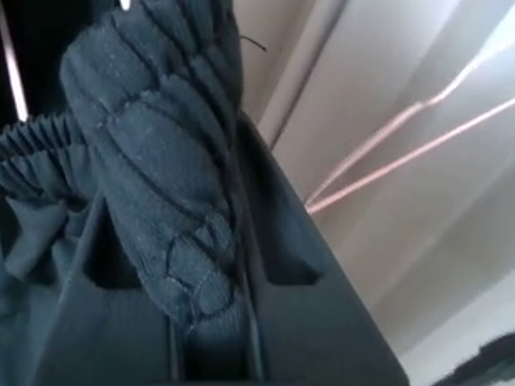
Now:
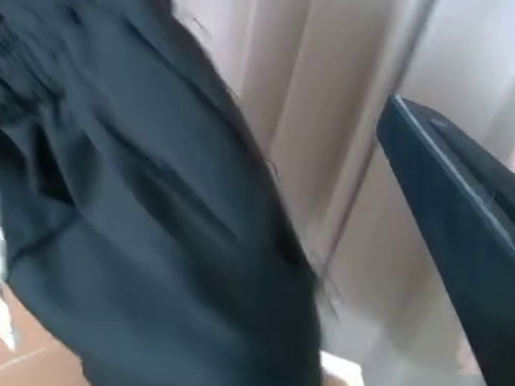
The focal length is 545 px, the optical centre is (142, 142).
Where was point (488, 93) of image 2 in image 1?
[417, 43]
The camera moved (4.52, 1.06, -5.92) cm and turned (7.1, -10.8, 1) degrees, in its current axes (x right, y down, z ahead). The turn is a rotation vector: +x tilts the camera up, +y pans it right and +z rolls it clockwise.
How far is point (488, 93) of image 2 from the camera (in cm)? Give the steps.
Match in image 1: (417, 43)
Lens distortion: too large to triangulate
Estimated depth ~ 76.3 cm
